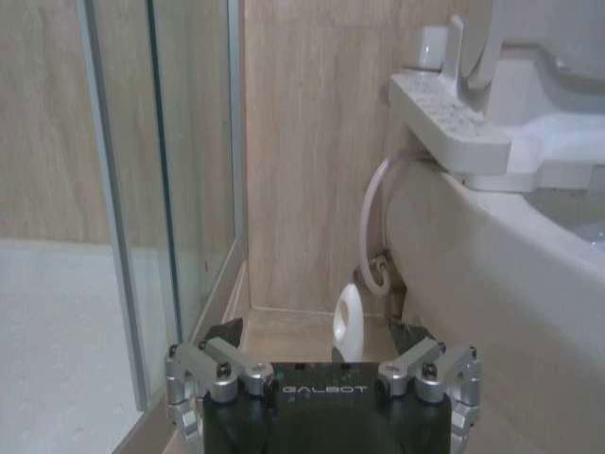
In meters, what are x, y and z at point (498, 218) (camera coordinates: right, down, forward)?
(0.230, -0.010, 0.361)

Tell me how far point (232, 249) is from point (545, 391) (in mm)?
632

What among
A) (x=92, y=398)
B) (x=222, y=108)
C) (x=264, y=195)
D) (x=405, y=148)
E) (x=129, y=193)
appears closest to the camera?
(x=129, y=193)

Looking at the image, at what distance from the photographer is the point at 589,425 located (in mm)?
281

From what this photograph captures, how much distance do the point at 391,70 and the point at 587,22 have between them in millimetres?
388

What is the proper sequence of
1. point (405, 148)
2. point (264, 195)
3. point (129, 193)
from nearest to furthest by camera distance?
point (129, 193) → point (405, 148) → point (264, 195)

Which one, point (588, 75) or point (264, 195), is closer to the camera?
point (588, 75)

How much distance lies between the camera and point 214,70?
2.210 ft

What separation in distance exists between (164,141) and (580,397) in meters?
0.511

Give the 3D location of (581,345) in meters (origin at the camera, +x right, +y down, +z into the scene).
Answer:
(0.251, 0.079, 0.275)

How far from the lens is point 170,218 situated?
436 mm

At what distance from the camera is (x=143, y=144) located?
0.404m

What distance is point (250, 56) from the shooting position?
0.749m

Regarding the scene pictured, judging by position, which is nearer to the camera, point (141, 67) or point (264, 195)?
point (141, 67)

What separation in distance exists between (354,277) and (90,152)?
29.20 inches

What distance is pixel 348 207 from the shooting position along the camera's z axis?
0.815m

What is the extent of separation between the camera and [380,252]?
82.7 cm

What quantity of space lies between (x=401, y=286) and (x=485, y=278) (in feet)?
1.564

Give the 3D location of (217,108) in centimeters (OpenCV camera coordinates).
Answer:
(-20.0, -20.9, 70.5)

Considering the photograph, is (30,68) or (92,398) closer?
(92,398)

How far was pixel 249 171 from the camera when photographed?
807 millimetres

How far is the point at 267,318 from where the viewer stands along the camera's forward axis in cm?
86.7

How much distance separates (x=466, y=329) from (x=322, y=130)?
0.488 m
